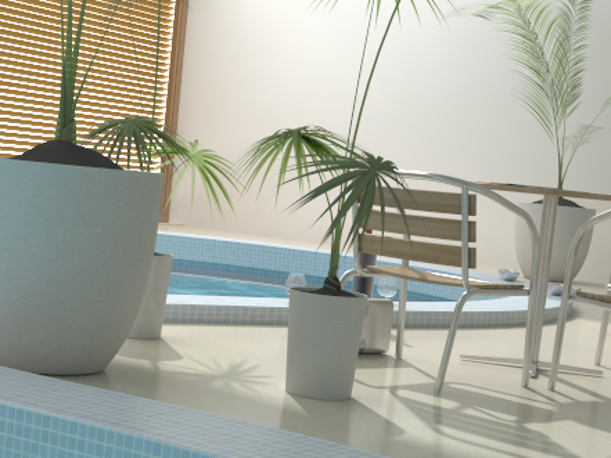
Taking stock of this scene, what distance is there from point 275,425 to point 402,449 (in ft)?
1.18

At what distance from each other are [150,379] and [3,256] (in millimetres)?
616

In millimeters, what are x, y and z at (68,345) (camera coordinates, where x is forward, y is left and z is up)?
(3644, 711, -349)

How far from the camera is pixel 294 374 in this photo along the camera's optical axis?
12.5 feet

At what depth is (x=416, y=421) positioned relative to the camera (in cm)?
359

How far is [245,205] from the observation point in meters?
13.5

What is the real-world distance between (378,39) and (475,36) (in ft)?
3.46

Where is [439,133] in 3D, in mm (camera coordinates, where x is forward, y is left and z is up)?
(12277, -1317, 936)

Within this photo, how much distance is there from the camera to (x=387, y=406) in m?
3.79

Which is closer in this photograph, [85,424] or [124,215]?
[85,424]

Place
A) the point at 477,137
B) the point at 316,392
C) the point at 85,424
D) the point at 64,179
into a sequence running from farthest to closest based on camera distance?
the point at 477,137, the point at 316,392, the point at 64,179, the point at 85,424

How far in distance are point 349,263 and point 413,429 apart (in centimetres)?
658

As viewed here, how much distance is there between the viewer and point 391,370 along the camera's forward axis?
4.55 metres

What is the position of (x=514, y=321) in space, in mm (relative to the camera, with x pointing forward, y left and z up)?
(6604, -1111, -497)

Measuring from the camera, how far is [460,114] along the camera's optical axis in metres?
12.2

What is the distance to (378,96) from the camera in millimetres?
12634

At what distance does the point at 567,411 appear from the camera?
404 cm

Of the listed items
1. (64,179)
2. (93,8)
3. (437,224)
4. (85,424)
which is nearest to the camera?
(85,424)

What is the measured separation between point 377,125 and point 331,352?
9.01 metres

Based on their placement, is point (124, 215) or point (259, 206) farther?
point (259, 206)

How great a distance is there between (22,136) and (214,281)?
10.5 feet

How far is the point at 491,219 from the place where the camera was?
39.3 ft
